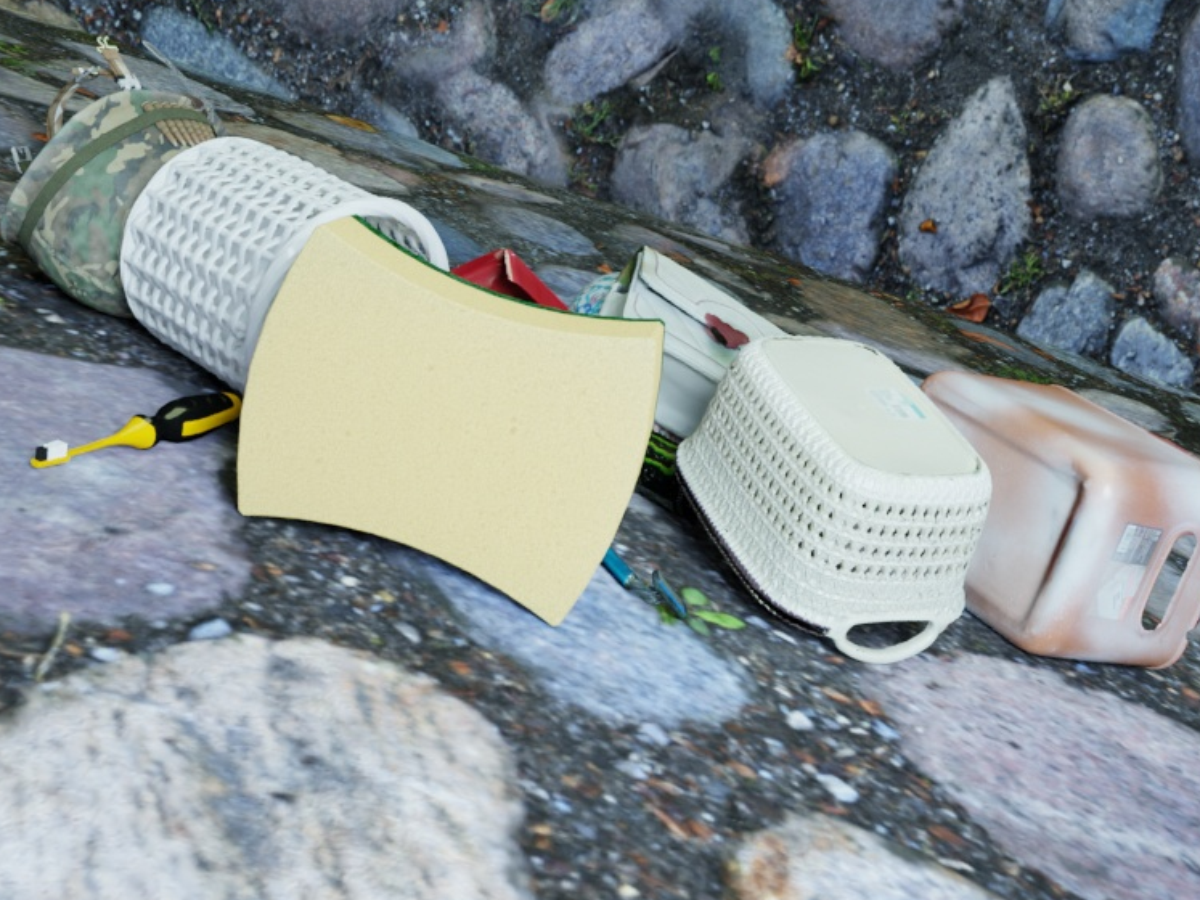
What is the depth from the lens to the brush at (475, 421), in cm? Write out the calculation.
Opposite edges: (254, 350), (637, 480)
True size parallel to the image plane ≈ 25.9 cm
Size in pixels = sqrt((637 - 254)^2 + (480 - 350)^2) = 404 px
Focal length ≈ 1470 px
Distance from the camera = focal length * true size / size in pixels = 1470 * 25.9 / 404 = 94.2 cm
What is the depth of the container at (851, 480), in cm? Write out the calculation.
Opposite edges: (689, 436), (963, 612)
True size parallel to the image plane ≈ 24.4 cm
Size in pixels = sqrt((963 - 689)^2 + (612 - 436)^2) = 326 px
Distance from the camera = focal length * true size / size in pixels = 1470 * 24.4 / 326 = 110.0 cm
